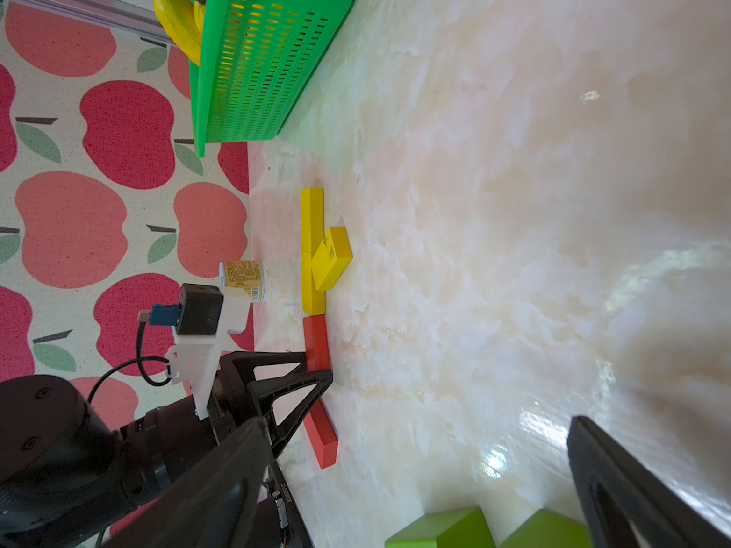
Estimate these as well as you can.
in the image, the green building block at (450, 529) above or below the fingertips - below
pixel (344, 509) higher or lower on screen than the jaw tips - lower
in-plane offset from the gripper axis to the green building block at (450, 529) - right by 0.018 m, down by 0.084 m
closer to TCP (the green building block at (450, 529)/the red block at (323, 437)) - the green building block
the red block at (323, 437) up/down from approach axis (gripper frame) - down by 0.201 m
